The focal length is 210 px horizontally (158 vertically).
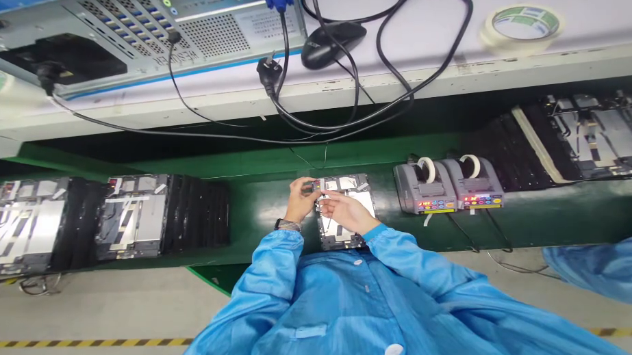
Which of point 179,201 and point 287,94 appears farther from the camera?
point 179,201

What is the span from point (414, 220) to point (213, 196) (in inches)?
24.81

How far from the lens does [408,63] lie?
0.304 metres

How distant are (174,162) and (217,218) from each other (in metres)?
0.299

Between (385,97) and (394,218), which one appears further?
(394,218)

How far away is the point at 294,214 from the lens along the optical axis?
1.656ft

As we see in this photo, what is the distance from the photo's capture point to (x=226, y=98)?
0.338 meters

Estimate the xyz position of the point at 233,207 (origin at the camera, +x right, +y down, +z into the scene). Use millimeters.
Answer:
(-280, 137, 740)

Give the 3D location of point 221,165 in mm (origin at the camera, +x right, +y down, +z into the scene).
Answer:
(-327, -56, 759)

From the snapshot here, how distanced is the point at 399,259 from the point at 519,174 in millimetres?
425

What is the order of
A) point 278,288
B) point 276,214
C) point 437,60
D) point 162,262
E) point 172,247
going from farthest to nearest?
point 276,214, point 162,262, point 172,247, point 278,288, point 437,60

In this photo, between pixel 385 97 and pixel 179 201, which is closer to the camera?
pixel 385 97

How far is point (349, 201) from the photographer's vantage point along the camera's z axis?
46.8 cm

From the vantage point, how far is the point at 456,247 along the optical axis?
2.083 feet

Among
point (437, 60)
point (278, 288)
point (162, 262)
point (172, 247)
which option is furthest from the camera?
point (162, 262)

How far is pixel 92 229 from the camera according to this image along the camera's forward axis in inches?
19.33

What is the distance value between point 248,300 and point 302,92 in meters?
0.455

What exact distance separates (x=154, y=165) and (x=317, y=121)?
63.0 cm

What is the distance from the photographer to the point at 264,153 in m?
0.769

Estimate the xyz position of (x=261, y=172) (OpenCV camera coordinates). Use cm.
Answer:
(-19.4, -2.1, 77.3)

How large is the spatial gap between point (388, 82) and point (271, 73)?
0.546ft

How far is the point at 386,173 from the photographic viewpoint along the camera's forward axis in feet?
2.343

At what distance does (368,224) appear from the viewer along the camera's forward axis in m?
0.437
